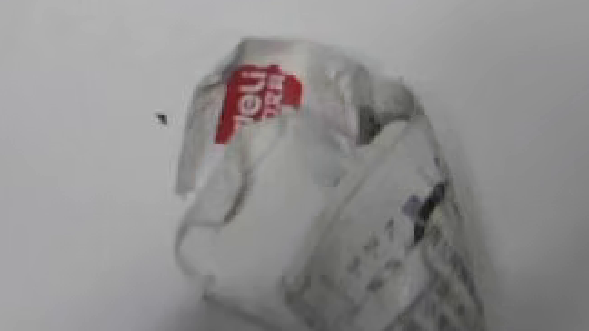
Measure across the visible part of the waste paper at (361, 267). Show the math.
Physical size ≈ 4.8 cm
Edge pixels: (246, 323), (477, 213)
Size in pixels = √((477 - 246)² + (323 - 213)²) = 256 px
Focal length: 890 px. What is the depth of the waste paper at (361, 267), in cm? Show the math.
Depth = focal length · physical size / size in pixels = 890 · 4.8 / 256 = 16.7 cm
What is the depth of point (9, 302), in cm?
17.0
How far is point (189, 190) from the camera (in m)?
0.164
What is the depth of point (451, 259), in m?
0.150
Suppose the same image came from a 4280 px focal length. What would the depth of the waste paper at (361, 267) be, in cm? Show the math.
Depth = focal length · physical size / size in pixels = 4280 · 4.8 / 256 = 80.2 cm
